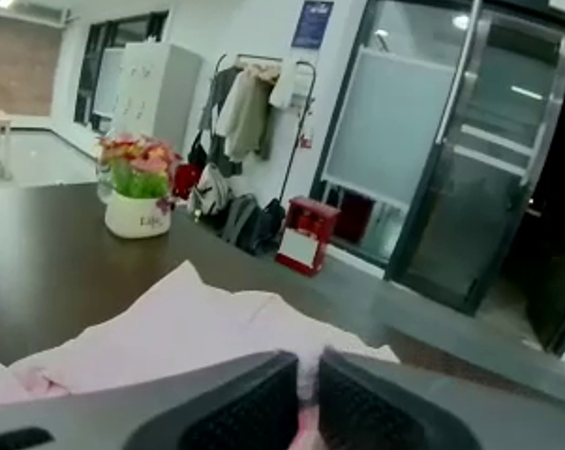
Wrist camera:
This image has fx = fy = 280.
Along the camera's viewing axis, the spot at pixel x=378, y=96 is 87.3 inches out.
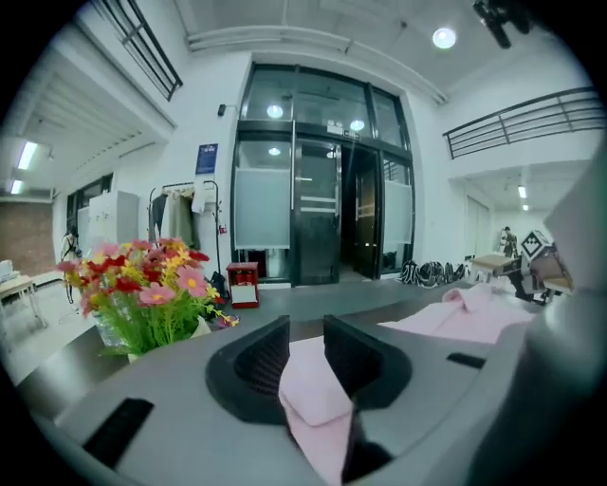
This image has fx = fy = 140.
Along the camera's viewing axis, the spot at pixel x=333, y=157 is 86.5 inches out.
